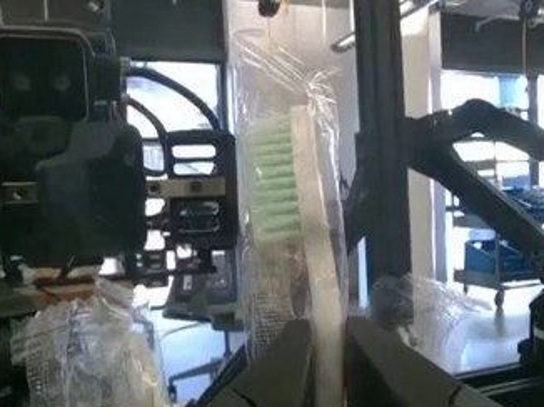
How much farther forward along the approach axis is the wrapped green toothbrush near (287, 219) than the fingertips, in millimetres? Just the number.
17
